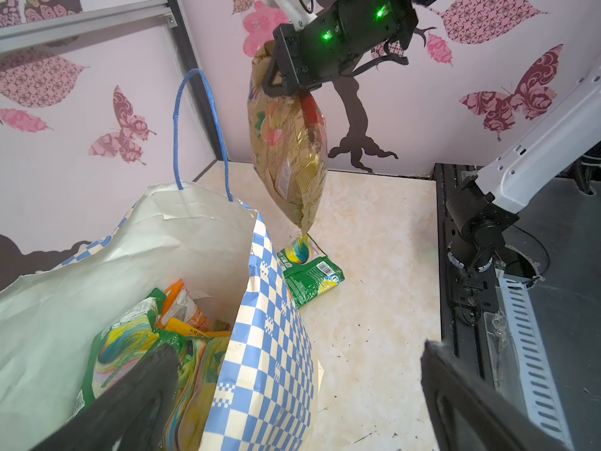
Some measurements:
Prompt: Depth-wise, which is further back, the green packet at (311, 274) or the gold packet at (291, 149)?
Response: the green packet

Prompt: Would the surface at (70, 395) be farther from the viewpoint than the surface at (462, 108)?
Response: no

Prompt: How far is the surface at (306, 420) from me, looking through this camera?
Response: roughly 274 millimeters

Prompt: How far from the camera would you say the surface at (44, 265) is?
Response: roughly 523 millimeters

Prompt: Which one is closer up, the surface at (126, 321) or the surface at (402, 386)?
Response: the surface at (126, 321)

Prompt: Check: the surface at (532, 296) nearer than 200 millimeters to camera?
Response: no

Prompt: Distance of the gold packet at (291, 149) relative to the green packet at (311, 274)?
Response: roughly 229 millimeters

